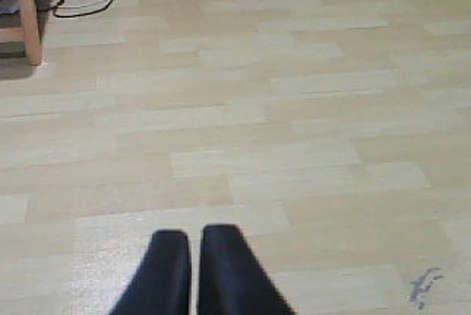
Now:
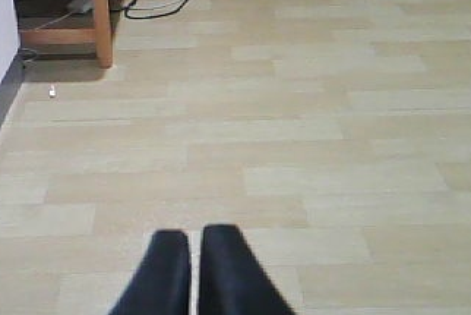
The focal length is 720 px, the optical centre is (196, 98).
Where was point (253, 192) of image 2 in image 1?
[181, 175]
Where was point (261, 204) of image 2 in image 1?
[188, 185]
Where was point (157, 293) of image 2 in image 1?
on the gripper
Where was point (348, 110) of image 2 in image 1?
[270, 95]
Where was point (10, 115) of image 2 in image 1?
out of view
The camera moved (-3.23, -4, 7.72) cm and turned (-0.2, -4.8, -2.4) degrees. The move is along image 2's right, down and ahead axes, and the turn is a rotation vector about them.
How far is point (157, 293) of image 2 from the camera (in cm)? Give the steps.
Same point in image 1: it moves with the camera, so can't triangulate
Depth by eye ≈ 9.3 cm
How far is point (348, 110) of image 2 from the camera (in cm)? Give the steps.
Same point in image 1: (270, 95)
Lens distortion: small
Corrected for the turn = (270, 95) rotated by (0.2, 4.8, 2.4) degrees = (332, 97)
Disparity in x = 332 - 348 = -16 px
Pixels from centre = 332 - 196 = 136 px
Depth = (focal length * move right - pixels from centre * move ahead) / disparity = (720 * (-3.23) - 136 * 7.72) / (-16) = (-2325.6 - 1049.92) / (-16) = -3375.52 / (-16) = 211.0 cm
